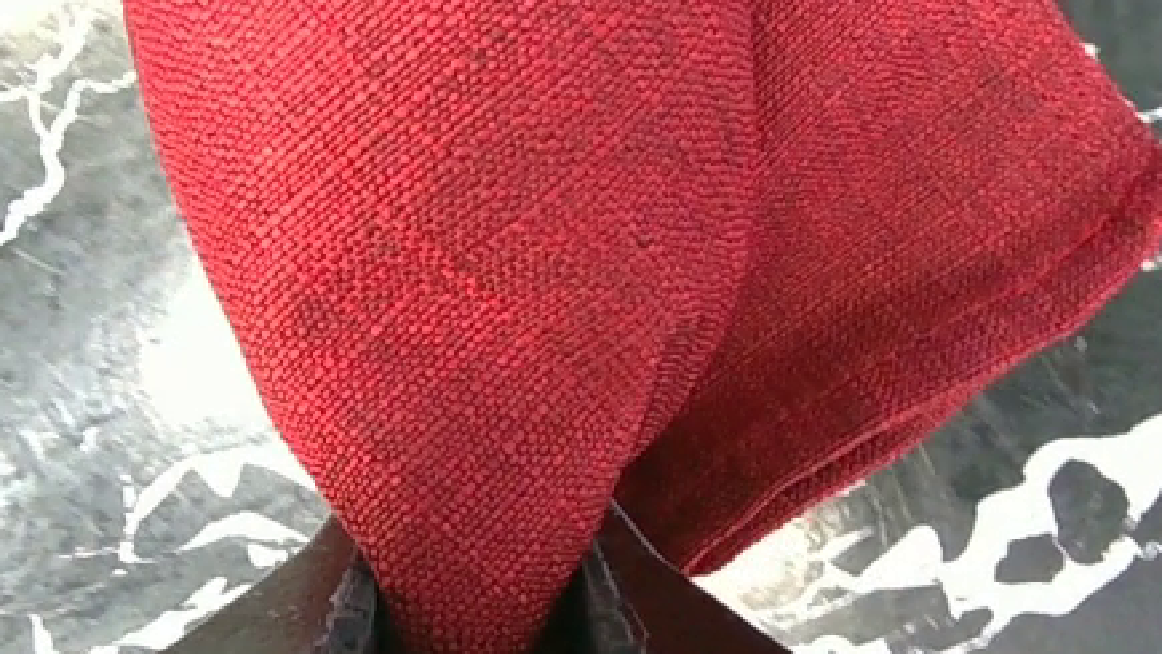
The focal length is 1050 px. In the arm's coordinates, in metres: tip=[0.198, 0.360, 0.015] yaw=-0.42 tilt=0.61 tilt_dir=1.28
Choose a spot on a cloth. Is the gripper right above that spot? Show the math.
Cloth: pixel (631, 134)
Going straight down, the gripper lands at: (484, 494)
Offset right in the picture ≈ 0.018 m
Offset up in the picture ≈ 0.053 m
Picture right, in the arm's axes = (cos(yaw), sin(yaw)) = (cos(-0.42), sin(-0.42)) = (0.913, -0.408)
Picture up, in the arm's axes = (-sin(yaw), cos(yaw)) = (0.408, 0.913)
Move = offset right × picture right + offset up × picture up = 0.018 × (0.913, -0.408) + 0.053 × (0.408, 0.913) = (0.038, 0.041) m
New position = tip + move = (0.198, 0.360) + (0.038, 0.041) = (0.236, 0.401) m
Length of the move = √(0.038² + 0.041²) = 0.056 m
Lined up (within 0.02 m)? 0.056 ≥ 0.02, so no
